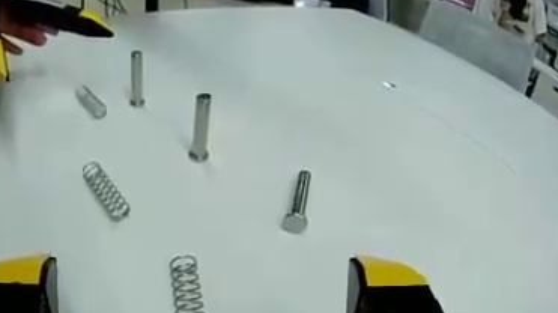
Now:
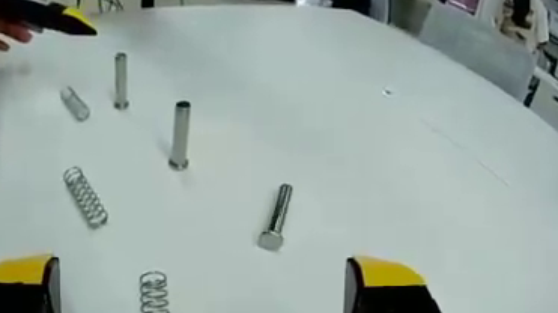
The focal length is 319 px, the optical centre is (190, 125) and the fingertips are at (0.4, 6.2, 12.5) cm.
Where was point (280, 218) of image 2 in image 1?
[302, 202]
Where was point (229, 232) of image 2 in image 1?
[252, 218]
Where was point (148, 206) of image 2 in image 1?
[170, 197]
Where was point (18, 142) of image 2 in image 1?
[36, 140]
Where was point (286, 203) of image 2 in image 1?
[306, 188]
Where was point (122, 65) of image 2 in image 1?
[138, 63]
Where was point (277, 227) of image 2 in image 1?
[301, 210]
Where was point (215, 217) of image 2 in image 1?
[238, 204]
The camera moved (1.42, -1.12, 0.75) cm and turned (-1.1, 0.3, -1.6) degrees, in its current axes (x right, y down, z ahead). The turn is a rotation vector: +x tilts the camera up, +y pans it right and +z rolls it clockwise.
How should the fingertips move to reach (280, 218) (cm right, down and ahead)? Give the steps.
In image 1: (302, 202)
Lens distortion: small
Without the rotation = (302, 202) rotated by (1.1, -0.3, 1.6) degrees = (298, 198)
Shift in y = 198 - 218 = -20 px
Pixels from centre = 198 - 125 = 73 px
Depth = (focal length * move down - pixels from centre * move ahead) / shift = (319 * (-1.12) - 73 * 0.75) / (-20) = (-357.28 - 54.75) / (-20) = -412.03 / (-20) = 20.6 cm
Right of the camera ~ 6.2 cm
Down from the camera ~ 6.4 cm
Offset = (right, down, depth) - fingertips = (6.2, 6.4, 20.6) - (0.4, 6.2, 12.5) = (5.8, 0.2, 8.1) cm
If I closed now, would that point be between the fingertips? no
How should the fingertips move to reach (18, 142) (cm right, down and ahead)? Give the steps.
In image 1: (36, 140)
Lens distortion: too large to triangulate
Estimated depth ~ 27.3 cm
Right of the camera ~ -16.4 cm
Down from the camera ~ 1.6 cm
Offset = (right, down, depth) - fingertips = (-16.4, 1.6, 27.3) - (0.4, 6.2, 12.5) = (-16.8, -4.6, 14.8) cm
If I closed now, would that point be between the fingertips? no
